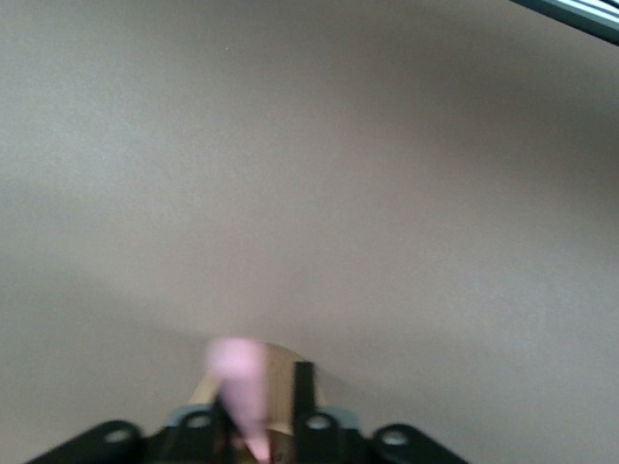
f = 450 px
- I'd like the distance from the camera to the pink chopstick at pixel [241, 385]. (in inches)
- 5.9 inches
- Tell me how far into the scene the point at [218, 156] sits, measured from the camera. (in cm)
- 28.6 centimetres
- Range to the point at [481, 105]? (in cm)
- 30.0 centimetres
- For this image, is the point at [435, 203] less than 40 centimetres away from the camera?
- yes
